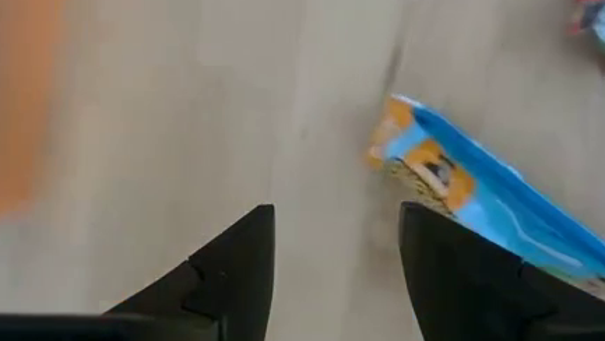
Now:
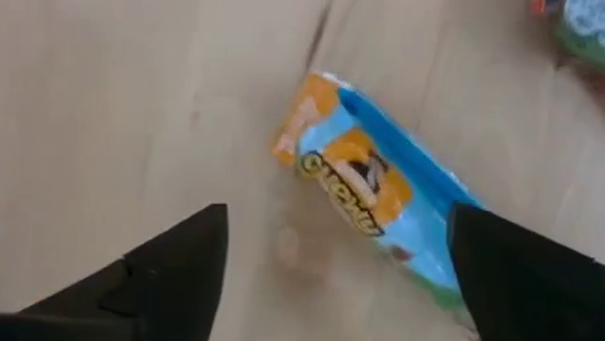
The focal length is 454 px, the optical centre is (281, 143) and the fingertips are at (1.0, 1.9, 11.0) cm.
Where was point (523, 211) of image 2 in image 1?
[580, 196]
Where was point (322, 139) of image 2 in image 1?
[401, 147]
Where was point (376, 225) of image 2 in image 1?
[449, 211]
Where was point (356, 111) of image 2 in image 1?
[427, 124]
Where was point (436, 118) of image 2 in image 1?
[497, 122]
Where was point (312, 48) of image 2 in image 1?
[389, 76]
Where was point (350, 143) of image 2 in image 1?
[423, 150]
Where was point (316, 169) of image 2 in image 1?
[400, 171]
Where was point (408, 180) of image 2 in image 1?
[471, 175]
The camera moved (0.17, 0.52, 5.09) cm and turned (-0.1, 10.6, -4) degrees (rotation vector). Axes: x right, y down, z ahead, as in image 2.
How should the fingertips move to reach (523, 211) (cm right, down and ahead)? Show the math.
In image 1: (580, 196)
Lens distortion: small
With the camera's turn undone = (580, 196) rotated by (0.1, -10.6, 4) degrees = (468, 206)
Shift in x = 468 − 523 = -55 px
Pixels from centre = 468 − 281 = 187 px
Depth = (focal length × move right − pixels from centre × move ahead) ÷ shift = (454 × 0.17 − 187 × 5.09) ÷ (-55) = (77.18 − 951.83) ÷ (-55) = -874.65 ÷ (-55) = 15.9 cm
Right of the camera = (x − centre x) × depth ÷ focal length = (523 − 281) × 15.9 ÷ 454 = 8.5 cm
Down from the camera = (y − centre y) × depth ÷ focal length = (211 − 143) × 15.9 ÷ 454 = 2.4 cm
Offset = (right, down, depth) − fingertips = (8.5, 2.4, 15.9) − (1.0, 1.9, 11.0) = (7.5, 0.5, 4.9) cm
Would closing now pinch that exact spot? no
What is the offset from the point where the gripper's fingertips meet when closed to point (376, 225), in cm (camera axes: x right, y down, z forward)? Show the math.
In image 1: (449, 211)
Lens distortion: small
With the camera's turn undone = (449, 211) rotated by (0.1, -10.6, 4) degrees = (354, 215)
Shift in x = 354 − 376 = -22 px
Pixels from centre = 354 − 281 = 73 px
Depth = (focal length × move right − pixels from centre × move ahead) ÷ shift = (454 × 0.17 − 73 × 5.09) ÷ (-22) = (77.18 − 371.57) ÷ (-22) = -294.39 ÷ (-22) = 13.4 cm
Right of the camera = (x − centre x) × depth ÷ focal length = (376 − 281) × 13.4 ÷ 454 = 2.8 cm
Down from the camera = (y − centre y) × depth ÷ focal length = (225 − 143) × 13.4 ÷ 454 = 2.4 cm
Offset = (right, down, depth) − fingertips = (2.8, 2.4, 13.4) − (1.0, 1.9, 11.0) = (1.8, 0.5, 2.4) cm
Would closing now pinch that exact spot? no
